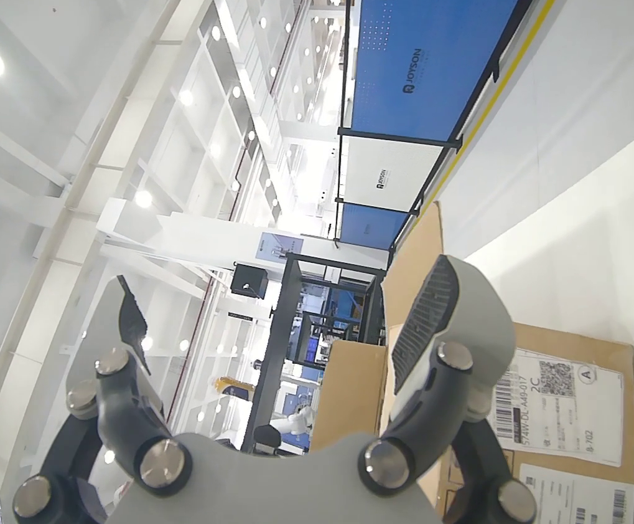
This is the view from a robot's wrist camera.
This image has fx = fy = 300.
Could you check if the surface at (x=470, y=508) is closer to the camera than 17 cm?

yes

